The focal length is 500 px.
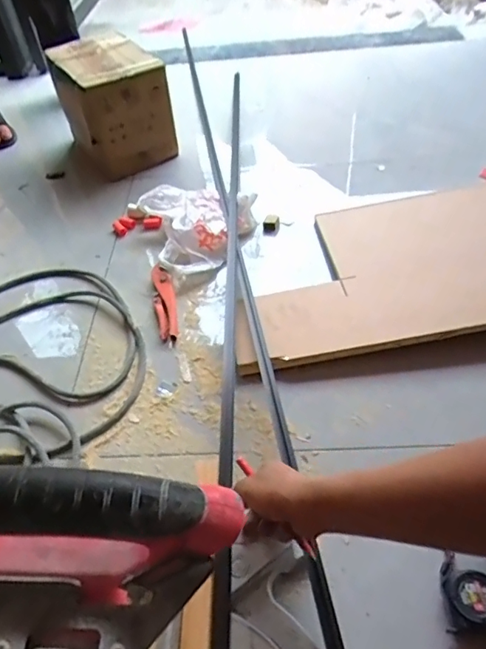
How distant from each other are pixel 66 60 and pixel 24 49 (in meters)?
0.59

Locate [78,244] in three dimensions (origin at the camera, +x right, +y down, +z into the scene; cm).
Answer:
(-35.8, -17.5, 107.9)

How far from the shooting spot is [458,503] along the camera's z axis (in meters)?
0.36

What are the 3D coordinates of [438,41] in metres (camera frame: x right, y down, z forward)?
(0.614, -0.889, 1.557)

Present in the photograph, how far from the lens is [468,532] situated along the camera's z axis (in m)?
0.37

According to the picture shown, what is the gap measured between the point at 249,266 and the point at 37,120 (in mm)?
1211

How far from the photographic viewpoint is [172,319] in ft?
2.97

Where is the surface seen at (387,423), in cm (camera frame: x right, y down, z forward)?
(21.8, 15.0, 74.9)

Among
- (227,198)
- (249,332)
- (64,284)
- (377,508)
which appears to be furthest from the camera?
(227,198)

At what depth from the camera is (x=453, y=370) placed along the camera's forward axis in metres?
0.78

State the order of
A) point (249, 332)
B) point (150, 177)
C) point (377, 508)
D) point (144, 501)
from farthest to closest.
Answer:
point (150, 177), point (249, 332), point (377, 508), point (144, 501)

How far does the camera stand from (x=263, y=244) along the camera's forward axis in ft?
3.41

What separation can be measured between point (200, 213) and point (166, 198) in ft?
0.39

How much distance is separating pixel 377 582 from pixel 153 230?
80.5cm

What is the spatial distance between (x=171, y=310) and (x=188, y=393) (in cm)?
18.4

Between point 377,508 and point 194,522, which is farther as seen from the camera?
point 377,508

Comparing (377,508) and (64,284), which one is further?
(64,284)

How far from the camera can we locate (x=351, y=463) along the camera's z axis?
69.9 cm

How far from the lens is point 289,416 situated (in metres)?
0.76

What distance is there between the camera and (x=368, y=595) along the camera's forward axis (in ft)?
1.94

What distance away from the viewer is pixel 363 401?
76.9 centimetres

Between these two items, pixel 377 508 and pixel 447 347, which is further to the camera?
pixel 447 347

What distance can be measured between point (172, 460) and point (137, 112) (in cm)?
83.3
